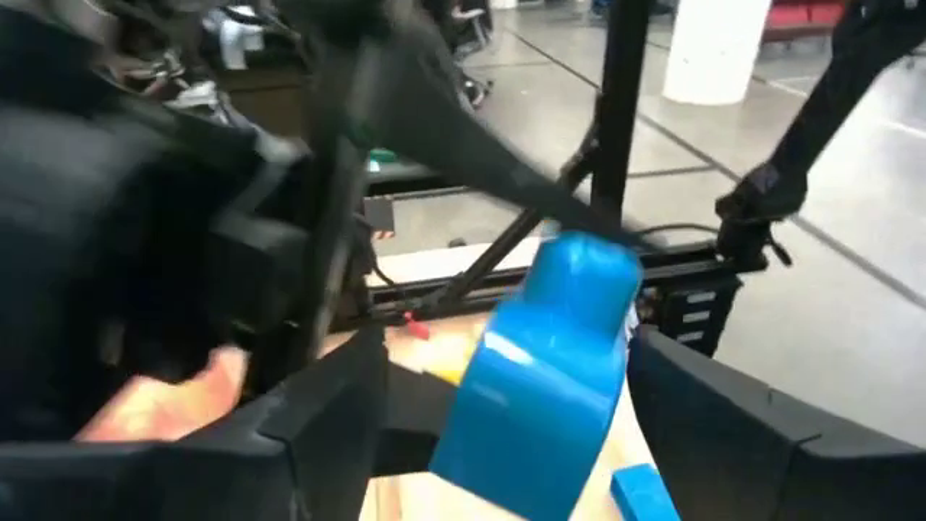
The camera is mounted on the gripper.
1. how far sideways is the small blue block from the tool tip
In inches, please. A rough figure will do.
right by 6 inches
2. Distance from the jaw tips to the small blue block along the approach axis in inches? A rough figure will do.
approximately 9 inches
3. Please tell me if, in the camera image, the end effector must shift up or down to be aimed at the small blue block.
down
